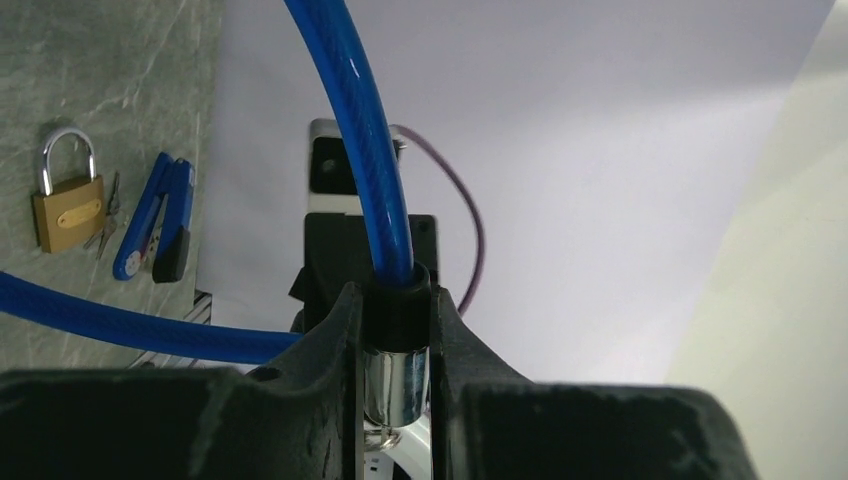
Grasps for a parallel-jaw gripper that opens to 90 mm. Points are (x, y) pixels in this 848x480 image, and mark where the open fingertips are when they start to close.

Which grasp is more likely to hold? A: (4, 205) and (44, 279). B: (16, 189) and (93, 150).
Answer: B

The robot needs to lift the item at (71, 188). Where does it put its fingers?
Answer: [[62, 165], [76, 249]]

